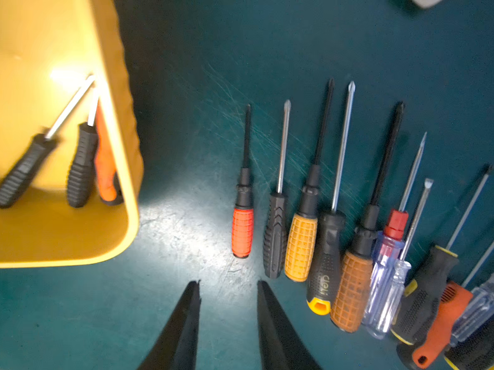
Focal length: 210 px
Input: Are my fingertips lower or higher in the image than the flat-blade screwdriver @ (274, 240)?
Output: lower
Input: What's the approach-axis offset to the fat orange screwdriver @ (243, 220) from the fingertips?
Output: 0.084 m
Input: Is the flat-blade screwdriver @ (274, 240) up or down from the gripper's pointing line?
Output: down
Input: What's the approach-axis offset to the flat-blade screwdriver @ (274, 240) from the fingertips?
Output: 0.082 m
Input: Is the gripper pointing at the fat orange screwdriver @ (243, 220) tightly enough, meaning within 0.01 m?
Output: no
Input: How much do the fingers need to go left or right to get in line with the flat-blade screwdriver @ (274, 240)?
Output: right by 0.045 m
